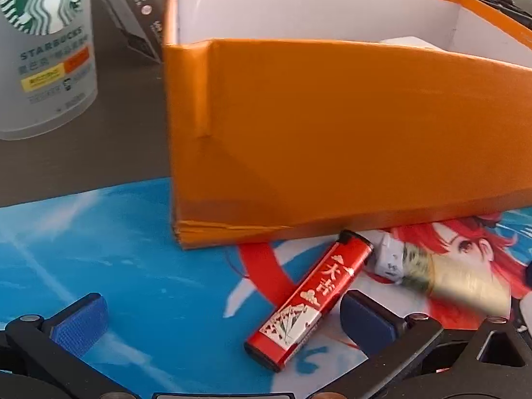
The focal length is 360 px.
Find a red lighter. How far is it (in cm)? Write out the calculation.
Position in the image: (309, 300)
Edge pixels: (297, 287), (326, 312)
Size in pixels = √((326 - 297)² + (312 - 287)²) = 38 px
Physical size ≈ 1.6 cm
Depth = focal length × physical size / size in pixels = 360 × 1.6 / 38 = 15.2 cm
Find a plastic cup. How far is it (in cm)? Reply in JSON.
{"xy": [31, 20], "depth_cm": 19.2}
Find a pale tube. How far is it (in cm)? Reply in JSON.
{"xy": [441, 276], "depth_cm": 14.9}
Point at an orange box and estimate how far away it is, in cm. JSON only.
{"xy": [369, 126], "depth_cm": 12.8}
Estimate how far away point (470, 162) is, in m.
0.144
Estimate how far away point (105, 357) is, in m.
0.137
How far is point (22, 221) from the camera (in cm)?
19.1
